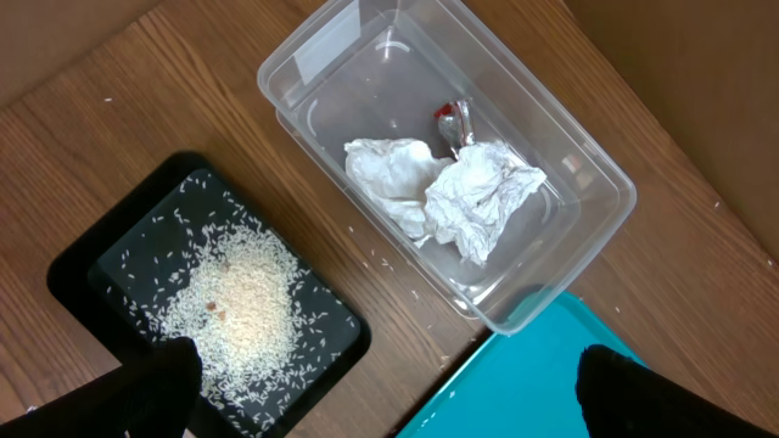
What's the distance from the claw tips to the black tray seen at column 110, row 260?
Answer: 420 mm
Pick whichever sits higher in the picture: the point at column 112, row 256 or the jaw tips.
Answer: the point at column 112, row 256
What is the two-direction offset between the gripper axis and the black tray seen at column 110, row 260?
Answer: left 288 mm; down 142 mm
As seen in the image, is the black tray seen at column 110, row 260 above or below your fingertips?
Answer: above
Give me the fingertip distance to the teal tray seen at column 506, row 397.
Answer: 391 mm
